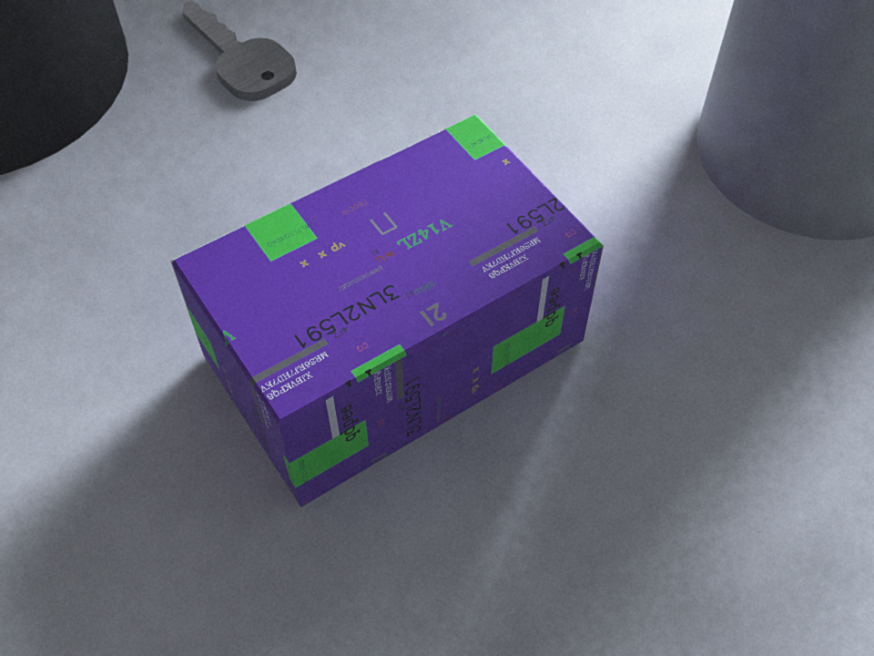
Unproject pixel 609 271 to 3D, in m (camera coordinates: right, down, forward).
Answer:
(0.045, -0.015, 0.267)

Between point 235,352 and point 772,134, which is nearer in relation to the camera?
point 235,352

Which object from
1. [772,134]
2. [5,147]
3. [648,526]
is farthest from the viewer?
[5,147]

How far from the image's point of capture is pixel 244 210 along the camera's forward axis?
0.916 feet

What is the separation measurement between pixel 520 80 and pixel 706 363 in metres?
0.109

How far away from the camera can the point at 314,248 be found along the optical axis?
22.2 centimetres

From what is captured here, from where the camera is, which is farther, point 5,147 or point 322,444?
point 5,147

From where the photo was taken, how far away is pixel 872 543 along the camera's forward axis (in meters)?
0.225

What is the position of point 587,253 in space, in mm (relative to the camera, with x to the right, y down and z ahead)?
(33, -16, 222)

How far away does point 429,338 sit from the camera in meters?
0.209

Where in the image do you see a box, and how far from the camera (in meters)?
(389, 302), 0.213 meters

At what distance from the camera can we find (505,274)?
8.56 inches

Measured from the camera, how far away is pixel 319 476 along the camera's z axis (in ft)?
0.732

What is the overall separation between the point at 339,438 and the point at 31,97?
0.446ft

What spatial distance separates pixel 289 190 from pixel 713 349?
0.122m

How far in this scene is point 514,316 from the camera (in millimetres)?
223

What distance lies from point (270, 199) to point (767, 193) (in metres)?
0.134

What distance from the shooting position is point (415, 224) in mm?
225
